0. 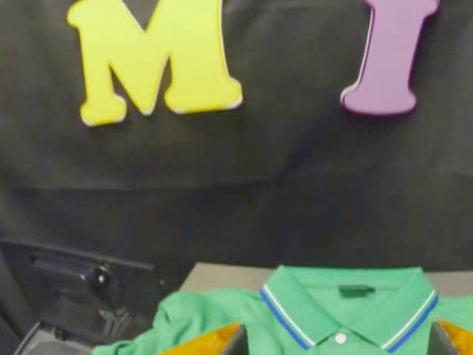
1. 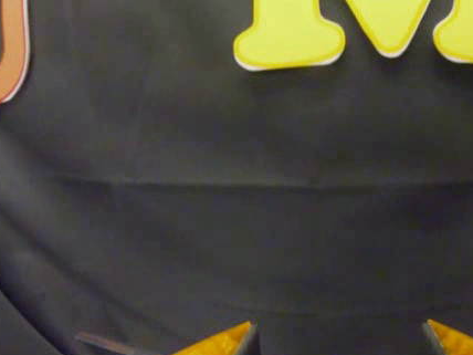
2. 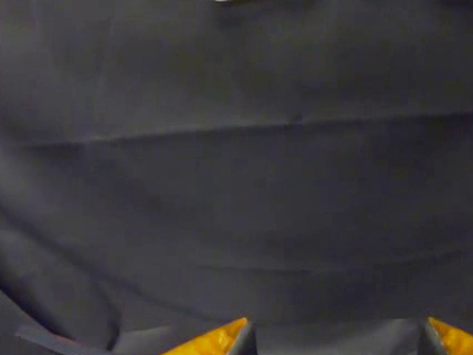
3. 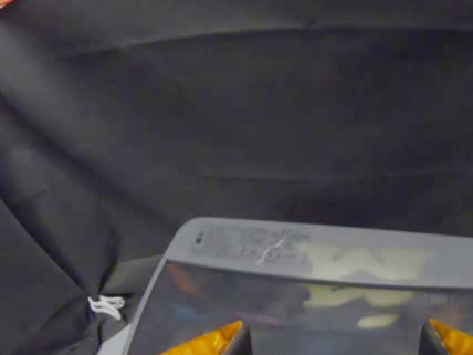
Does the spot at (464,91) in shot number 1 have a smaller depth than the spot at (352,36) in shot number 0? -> yes
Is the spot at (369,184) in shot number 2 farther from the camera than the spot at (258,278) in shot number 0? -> yes
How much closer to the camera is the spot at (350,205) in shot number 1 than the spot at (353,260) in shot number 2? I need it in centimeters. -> 9.1 centimeters
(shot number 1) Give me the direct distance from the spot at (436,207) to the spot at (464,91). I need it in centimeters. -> 17.6 centimeters
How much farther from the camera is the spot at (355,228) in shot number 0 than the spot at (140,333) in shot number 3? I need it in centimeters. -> 41.8 centimeters
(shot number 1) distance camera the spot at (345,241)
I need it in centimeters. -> 46.0 centimeters
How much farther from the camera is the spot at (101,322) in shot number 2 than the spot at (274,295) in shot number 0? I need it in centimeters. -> 56.2 centimeters
